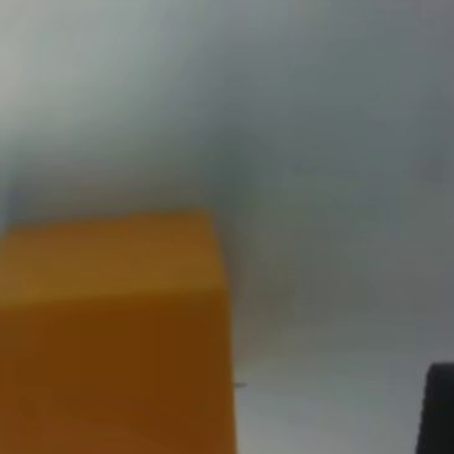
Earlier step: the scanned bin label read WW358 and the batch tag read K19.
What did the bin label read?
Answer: WW358
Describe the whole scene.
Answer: An orange, box-shaped block fills the lower left of the view, with its lighter top and darker front face showing. The background is a blurry, pale grey surface with soft shadows. A small part of something black shows at the lower right edge.
I'm teleoperating. How do I nudge the gripper in its own frame to get to the orange cube at pixel 107,354? Reply in plain English.
Answer: About 0.3 inches to the left, 0.3 inches up and 0.1 inches forward.
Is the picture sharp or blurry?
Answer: The picture is quite blurry, with soft edges and little fine detail.
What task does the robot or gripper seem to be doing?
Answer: It seems to be approaching or handling an orange block, though a single frame doesn't make the task certain.
